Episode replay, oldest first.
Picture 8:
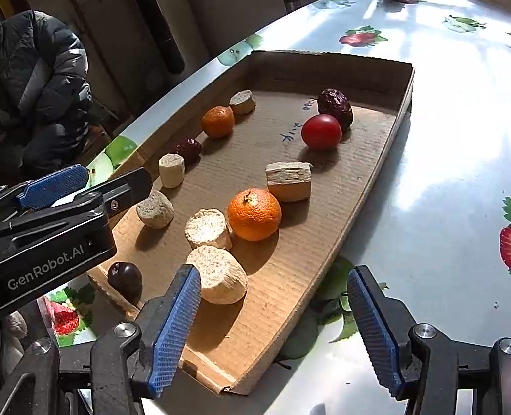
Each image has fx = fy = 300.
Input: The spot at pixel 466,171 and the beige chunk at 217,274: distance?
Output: About 7.6 inches.
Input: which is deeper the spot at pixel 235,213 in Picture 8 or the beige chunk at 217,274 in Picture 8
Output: the spot at pixel 235,213 in Picture 8
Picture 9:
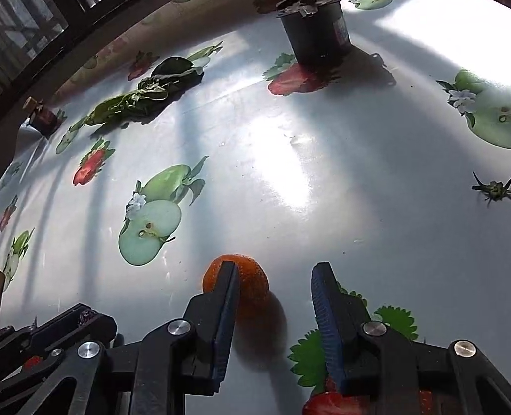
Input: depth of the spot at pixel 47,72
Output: It's 42.6 inches away.
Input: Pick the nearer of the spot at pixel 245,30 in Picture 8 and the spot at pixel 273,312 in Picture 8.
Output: It looks like the spot at pixel 273,312 in Picture 8 is nearer.
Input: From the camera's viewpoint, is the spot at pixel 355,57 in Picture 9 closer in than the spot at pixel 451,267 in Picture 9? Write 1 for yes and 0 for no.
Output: 0
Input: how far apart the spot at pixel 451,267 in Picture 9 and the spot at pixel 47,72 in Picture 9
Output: About 62.6 inches.
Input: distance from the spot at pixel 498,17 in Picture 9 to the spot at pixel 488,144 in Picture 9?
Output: Close to 4.8 inches.
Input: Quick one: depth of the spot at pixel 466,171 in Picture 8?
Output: About 7.5 inches from the camera.
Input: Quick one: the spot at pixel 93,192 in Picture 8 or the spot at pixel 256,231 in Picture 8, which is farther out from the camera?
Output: The spot at pixel 256,231 in Picture 8 is further.
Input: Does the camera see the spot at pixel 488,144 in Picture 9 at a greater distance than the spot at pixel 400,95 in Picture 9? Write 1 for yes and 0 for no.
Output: 0
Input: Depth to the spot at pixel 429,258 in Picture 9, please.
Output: Approximately 4.9 inches.
